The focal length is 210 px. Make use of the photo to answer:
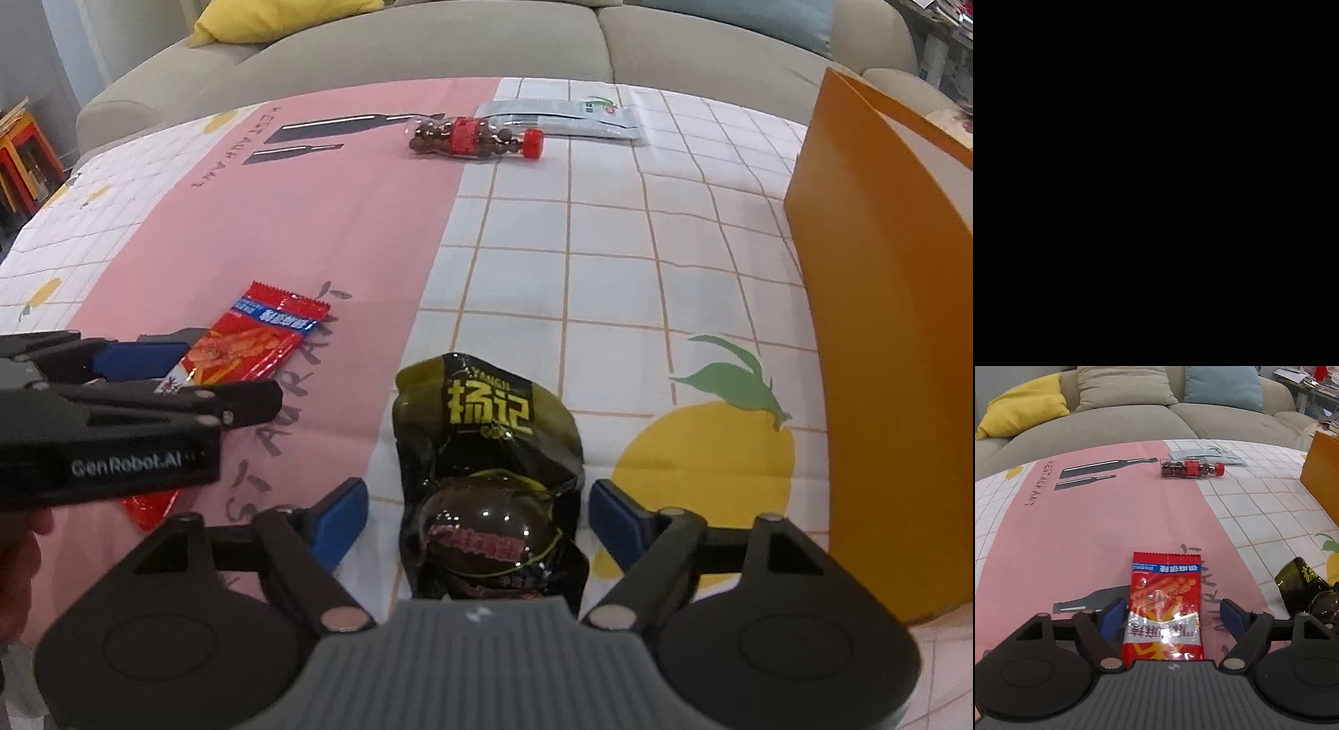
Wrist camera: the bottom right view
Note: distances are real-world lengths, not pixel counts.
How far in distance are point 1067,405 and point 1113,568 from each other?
0.971 meters

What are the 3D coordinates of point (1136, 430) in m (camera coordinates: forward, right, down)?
(0.480, -0.057, -0.303)

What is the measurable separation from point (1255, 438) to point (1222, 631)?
1.911 feet

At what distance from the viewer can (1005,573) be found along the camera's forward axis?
182 millimetres

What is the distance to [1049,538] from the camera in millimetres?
215

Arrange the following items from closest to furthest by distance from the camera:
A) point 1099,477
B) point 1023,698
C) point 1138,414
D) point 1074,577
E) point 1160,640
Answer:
1. point 1023,698
2. point 1160,640
3. point 1074,577
4. point 1099,477
5. point 1138,414

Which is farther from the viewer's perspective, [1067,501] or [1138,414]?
[1138,414]

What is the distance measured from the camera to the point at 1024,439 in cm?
53.0

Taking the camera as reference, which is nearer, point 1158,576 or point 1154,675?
point 1154,675

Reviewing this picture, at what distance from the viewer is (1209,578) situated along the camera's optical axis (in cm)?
17.9

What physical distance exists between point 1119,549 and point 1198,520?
0.095 meters

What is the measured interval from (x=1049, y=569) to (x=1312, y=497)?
16.20 inches

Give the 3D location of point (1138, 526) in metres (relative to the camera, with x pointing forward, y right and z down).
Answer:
(0.227, -0.020, -0.024)

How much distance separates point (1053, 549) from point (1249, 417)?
812mm

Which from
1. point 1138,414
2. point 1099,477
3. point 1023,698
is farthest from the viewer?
point 1138,414

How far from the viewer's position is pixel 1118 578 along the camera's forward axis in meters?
0.181

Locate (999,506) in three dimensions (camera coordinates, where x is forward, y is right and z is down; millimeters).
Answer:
(270, -266, -71)

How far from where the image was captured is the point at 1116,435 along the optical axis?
0.459 m

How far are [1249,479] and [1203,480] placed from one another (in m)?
0.085

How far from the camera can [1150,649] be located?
0.120m

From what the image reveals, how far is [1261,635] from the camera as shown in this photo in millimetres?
72

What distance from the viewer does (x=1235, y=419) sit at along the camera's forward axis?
0.606 metres

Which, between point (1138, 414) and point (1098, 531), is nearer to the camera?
point (1098, 531)
